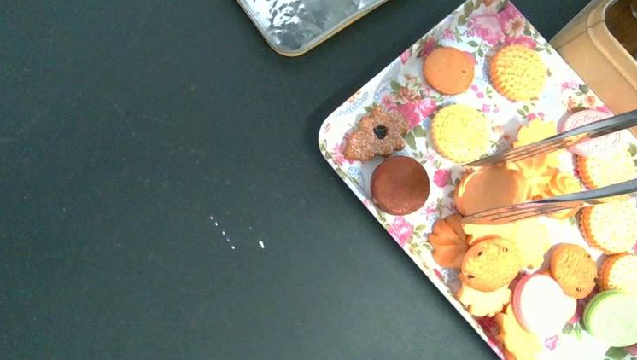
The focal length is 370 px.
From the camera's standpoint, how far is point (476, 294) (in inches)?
10.64

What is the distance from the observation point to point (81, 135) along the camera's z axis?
0.264m

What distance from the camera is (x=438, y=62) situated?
30.1 centimetres

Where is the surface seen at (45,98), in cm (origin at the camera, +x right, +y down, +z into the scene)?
(-19.8, -5.9, 26.5)

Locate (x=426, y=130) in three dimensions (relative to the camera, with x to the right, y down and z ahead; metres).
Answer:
(0.086, -0.040, 0.299)

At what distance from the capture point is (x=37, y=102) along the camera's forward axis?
263mm

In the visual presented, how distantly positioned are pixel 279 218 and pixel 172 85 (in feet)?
0.424

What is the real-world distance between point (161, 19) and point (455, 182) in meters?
0.262

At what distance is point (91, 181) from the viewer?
0.261 m

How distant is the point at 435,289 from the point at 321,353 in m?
0.098

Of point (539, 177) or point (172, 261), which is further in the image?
point (539, 177)

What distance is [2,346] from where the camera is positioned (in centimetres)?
23.9

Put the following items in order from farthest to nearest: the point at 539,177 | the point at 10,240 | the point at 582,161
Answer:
the point at 582,161 > the point at 539,177 > the point at 10,240

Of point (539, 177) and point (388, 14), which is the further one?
point (388, 14)

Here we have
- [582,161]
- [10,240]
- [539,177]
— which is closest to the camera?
[10,240]

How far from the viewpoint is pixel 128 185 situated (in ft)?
0.866

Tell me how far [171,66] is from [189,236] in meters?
0.130

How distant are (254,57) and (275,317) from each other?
0.197 m

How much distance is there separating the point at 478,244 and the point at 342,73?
16.5 cm

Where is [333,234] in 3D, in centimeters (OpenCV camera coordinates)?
(1.1, 4.1, 27.9)

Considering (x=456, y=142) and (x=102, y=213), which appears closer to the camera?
(x=102, y=213)

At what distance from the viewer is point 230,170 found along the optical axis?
27.6cm

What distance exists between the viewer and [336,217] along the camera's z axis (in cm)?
28.2
